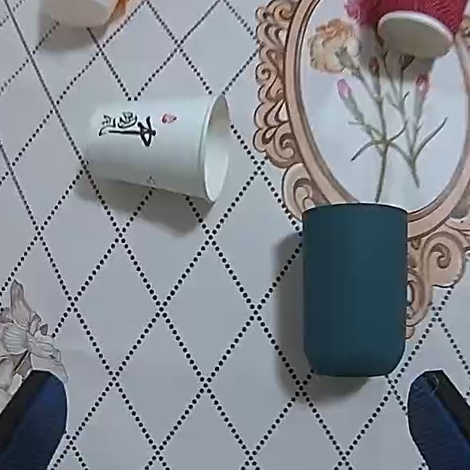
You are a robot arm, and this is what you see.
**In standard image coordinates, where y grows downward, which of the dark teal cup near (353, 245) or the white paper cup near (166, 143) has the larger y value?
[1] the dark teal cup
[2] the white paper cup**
1

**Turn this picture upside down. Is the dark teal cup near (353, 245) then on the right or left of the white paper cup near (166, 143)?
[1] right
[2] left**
2

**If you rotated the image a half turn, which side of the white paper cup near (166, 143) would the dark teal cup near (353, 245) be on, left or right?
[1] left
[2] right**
1

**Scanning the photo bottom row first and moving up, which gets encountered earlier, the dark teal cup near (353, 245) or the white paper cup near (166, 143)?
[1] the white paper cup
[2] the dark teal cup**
2

